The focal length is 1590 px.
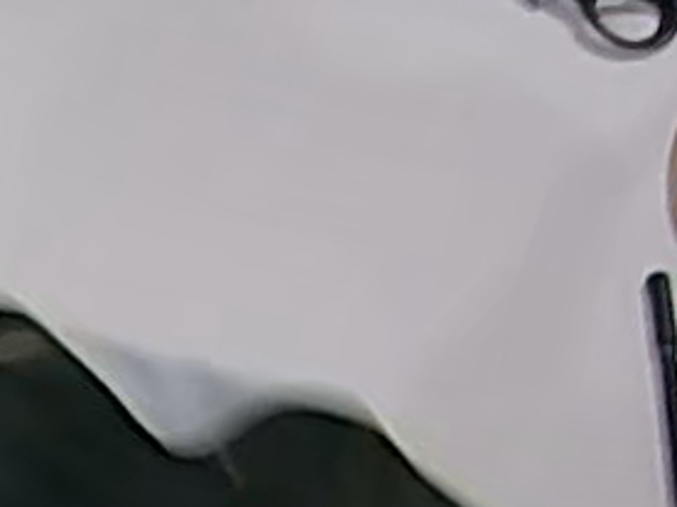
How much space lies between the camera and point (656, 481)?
706 mm

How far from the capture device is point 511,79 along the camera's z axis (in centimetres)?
81.9

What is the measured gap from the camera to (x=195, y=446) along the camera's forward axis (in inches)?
20.63

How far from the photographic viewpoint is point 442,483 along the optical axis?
19.53 inches

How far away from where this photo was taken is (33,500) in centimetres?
53.9

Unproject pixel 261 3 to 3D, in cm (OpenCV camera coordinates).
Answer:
(-3.9, -13.0, 83.7)

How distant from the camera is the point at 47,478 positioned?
1.777 feet

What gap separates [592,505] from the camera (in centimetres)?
70.0

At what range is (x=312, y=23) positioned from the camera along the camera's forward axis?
2.741ft

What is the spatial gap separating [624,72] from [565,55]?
32 millimetres

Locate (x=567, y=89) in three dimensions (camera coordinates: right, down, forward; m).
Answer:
(0.118, -0.085, 0.814)

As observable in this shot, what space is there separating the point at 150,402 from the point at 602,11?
0.381 meters

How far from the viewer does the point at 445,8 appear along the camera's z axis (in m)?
0.821

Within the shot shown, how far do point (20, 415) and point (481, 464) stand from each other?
25.2 centimetres

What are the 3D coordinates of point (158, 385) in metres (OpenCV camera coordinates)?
(-0.058, 0.043, 0.529)
